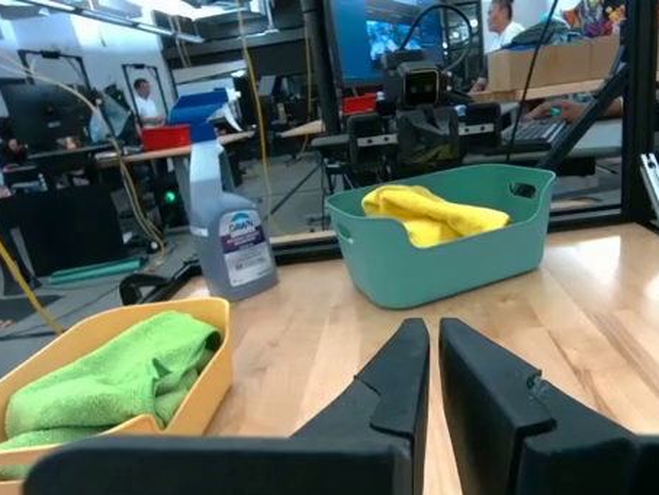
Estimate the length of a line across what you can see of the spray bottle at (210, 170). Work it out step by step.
Real size ≈ 28.4 cm
Endpoints: (189, 94), (247, 296)
Size in the image = √((247 − 189)² + (296 − 94)²) = 210 px
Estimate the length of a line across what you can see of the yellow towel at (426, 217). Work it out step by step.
Real size ≈ 14.9 cm
Endpoints: (365, 198), (474, 233)
Size in the image = √((474 − 365)² + (233 − 198)²) = 114 px
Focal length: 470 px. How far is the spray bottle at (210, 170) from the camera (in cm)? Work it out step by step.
Distance = focal length × real size / size in the image = 470 × 28.4 / 210 = 63.6 cm
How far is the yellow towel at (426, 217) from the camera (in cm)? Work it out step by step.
Distance = focal length × real size / size in the image = 470 × 14.9 / 114 = 61.4 cm
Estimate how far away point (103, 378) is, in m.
0.35
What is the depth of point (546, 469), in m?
0.05
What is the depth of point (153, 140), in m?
5.00
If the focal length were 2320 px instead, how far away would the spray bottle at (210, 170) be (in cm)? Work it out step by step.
Distance = focal length × real size / size in the image = 2320 × 28.4 / 210 = 313.8 cm
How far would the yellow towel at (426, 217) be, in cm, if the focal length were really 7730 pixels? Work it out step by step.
Distance = focal length × real size / size in the image = 7730 × 14.9 / 114 = 1010.3 cm
